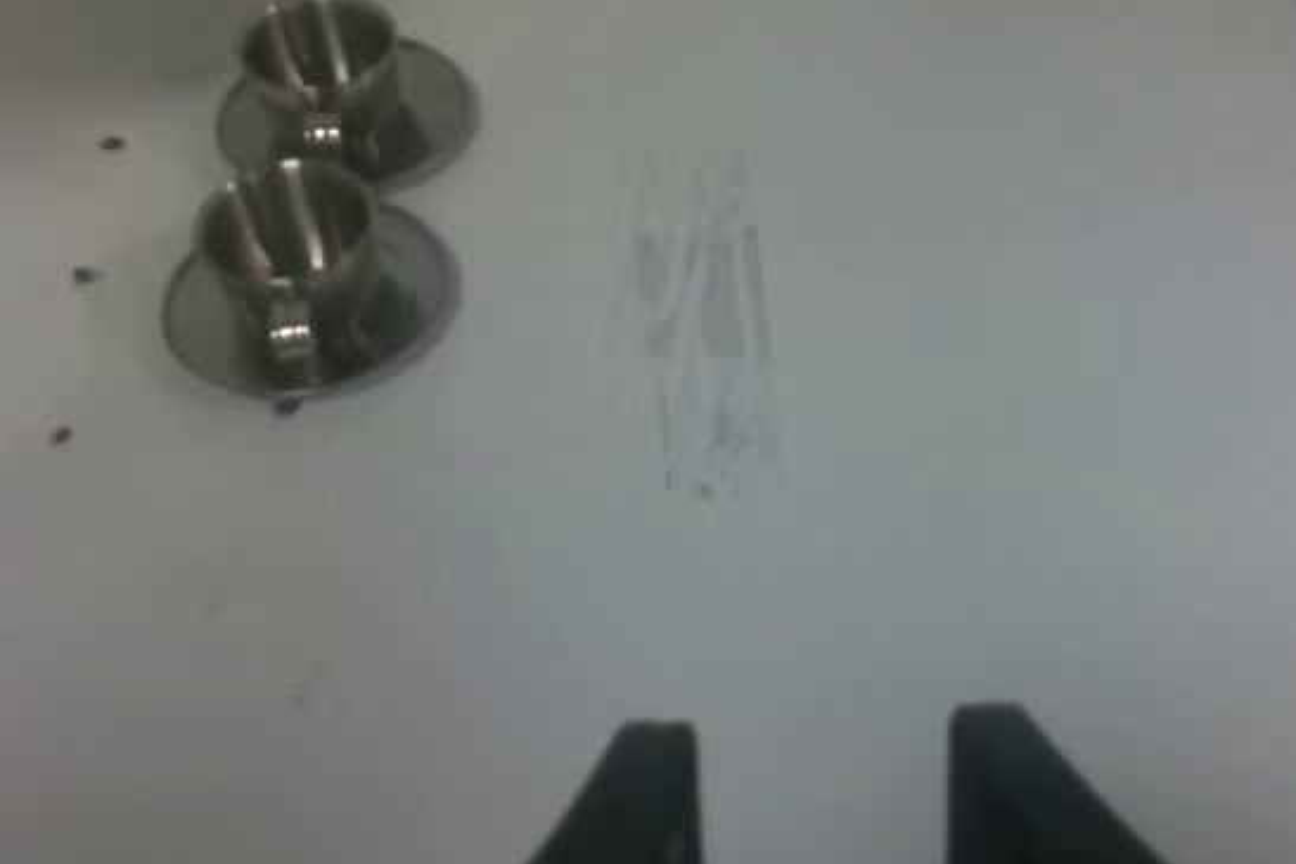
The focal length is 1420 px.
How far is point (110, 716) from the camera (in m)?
0.393
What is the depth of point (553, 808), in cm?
37.8
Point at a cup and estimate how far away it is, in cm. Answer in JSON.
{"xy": [323, 48], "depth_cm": 53.8}
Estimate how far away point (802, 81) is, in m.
0.578
